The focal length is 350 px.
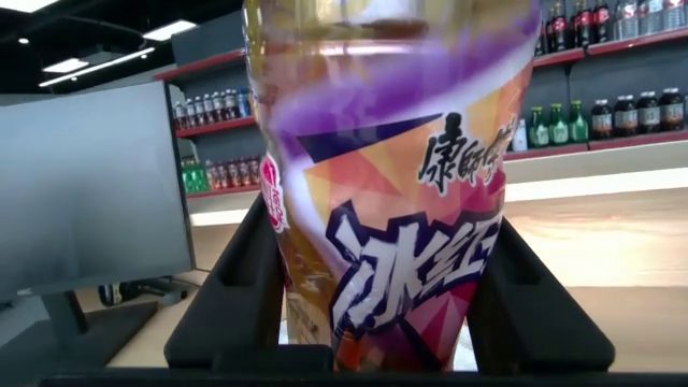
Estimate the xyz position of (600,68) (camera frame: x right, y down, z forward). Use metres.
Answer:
(1.187, -0.580, 1.615)

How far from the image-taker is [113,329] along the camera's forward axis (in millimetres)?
570

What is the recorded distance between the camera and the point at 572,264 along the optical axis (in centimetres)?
47.3

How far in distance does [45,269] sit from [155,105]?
30.2cm

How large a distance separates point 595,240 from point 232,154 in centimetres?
191.2

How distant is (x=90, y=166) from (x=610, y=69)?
2008 mm

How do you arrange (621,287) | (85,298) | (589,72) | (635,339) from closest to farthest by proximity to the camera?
1. (635,339)
2. (621,287)
3. (85,298)
4. (589,72)

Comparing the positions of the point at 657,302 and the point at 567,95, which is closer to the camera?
the point at 657,302

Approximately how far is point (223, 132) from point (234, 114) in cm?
17.6

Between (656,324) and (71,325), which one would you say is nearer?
(656,324)

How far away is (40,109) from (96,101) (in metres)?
0.088

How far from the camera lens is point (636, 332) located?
371 millimetres

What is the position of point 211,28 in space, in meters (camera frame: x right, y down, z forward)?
(-0.716, -0.896, 1.895)

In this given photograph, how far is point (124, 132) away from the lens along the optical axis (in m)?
0.518

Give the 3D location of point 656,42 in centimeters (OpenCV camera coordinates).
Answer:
(130.2, -63.0, 145.9)

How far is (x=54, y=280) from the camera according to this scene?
0.530 metres

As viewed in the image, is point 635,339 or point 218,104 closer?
point 635,339

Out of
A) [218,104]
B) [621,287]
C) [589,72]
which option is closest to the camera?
[621,287]

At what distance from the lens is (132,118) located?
20.36 inches

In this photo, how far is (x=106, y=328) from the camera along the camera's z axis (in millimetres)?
578

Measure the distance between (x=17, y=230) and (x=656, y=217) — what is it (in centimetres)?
89.3

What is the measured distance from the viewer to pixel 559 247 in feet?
1.549

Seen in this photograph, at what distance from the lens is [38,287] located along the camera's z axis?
0.534m
